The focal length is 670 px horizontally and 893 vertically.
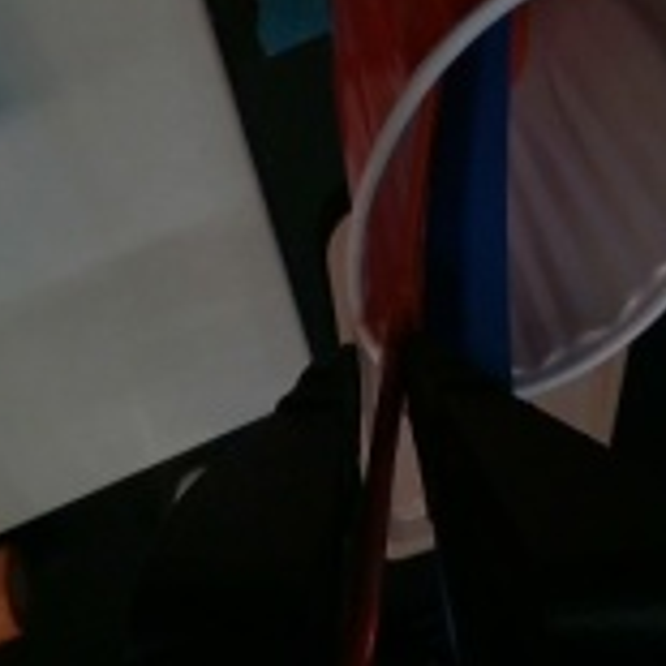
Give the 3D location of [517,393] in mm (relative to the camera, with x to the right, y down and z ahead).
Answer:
(50, 12, 180)

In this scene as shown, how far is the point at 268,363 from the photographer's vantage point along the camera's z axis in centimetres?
30.0

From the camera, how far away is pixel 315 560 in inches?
3.01

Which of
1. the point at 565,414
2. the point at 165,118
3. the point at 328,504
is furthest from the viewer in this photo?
the point at 565,414

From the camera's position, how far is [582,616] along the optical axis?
71 millimetres

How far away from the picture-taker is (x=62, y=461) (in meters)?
0.303

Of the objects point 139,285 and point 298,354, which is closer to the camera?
point 139,285

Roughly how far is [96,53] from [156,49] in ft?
0.059

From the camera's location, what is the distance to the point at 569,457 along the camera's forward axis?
90 millimetres

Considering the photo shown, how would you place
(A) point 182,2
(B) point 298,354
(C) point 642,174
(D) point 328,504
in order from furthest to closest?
(B) point 298,354 → (A) point 182,2 → (C) point 642,174 → (D) point 328,504

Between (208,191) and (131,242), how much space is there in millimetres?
33

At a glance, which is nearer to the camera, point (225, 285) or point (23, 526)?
point (225, 285)

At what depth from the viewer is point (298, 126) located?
238 millimetres

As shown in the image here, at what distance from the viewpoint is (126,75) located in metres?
0.212

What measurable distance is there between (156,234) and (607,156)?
0.156 m

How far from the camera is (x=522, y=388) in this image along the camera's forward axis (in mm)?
180

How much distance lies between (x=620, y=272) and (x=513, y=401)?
3.40 inches

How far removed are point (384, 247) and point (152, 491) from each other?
0.226 metres

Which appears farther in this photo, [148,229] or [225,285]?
[225,285]

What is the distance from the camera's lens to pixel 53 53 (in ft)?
0.666

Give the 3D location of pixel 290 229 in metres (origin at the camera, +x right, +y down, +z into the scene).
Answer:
(-0.017, -0.030, 0.262)

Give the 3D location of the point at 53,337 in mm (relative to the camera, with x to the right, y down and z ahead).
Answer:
(-108, 1, 263)

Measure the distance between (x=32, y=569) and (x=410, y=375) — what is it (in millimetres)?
282
